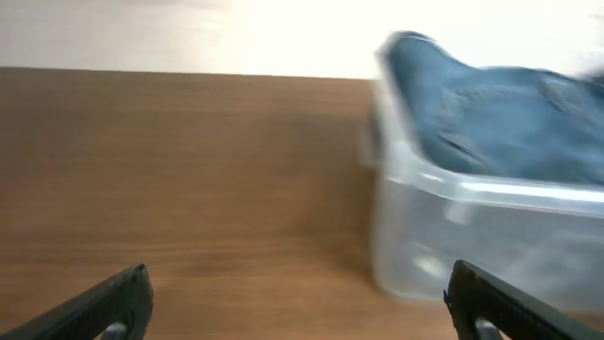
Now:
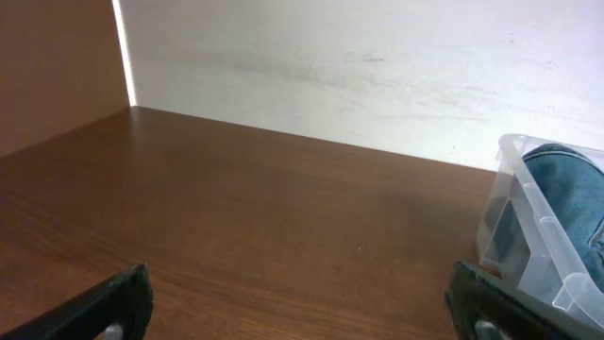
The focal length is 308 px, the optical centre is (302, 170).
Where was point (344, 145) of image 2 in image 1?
[228, 76]
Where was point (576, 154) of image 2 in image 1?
[419, 37]
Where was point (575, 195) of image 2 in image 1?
[418, 75]
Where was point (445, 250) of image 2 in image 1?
[330, 159]
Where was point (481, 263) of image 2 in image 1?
[363, 164]
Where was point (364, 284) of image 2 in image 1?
[248, 209]
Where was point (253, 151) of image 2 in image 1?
[119, 98]
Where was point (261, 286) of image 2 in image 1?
[133, 239]
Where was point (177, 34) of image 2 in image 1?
out of view
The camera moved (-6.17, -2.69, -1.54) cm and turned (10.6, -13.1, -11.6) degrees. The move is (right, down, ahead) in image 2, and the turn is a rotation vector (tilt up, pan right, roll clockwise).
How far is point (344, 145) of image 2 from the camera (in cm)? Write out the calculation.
Same point in image 1: (228, 76)
Lens distortion: small
Without the rotation = (228, 76) rotated by (-10.6, 13.1, 11.6) degrees = (314, 132)
Disparity in x = 314 - 344 = -30 px
Pixels from centre = 314 - 302 = 12 px
Depth = (focal length * move right - pixels from centre * move ahead) / disparity = (308 * (-6.17) - 12 * (-1.54)) / (-30) = (-1900.36 - (-18.48)) / (-30) = -1881.88 / (-30) = 62.7 cm
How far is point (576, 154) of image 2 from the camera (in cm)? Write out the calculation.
Same point in image 1: (419, 37)
Lens distortion: small
Without the rotation = (419, 37) rotated by (-10.6, 13.1, 11.6) degrees = (521, 122)
Disparity in x = 521 - 576 = -55 px
Pixels from centre = 521 - 302 = 219 px
Depth = (focal length * move right - pixels from centre * move ahead) / disparity = (308 * (-6.17) - 219 * (-1.54)) / (-55) = (-1900.36 - (-337.26)) / (-55) = -1563.1 / (-55) = 28.4 cm
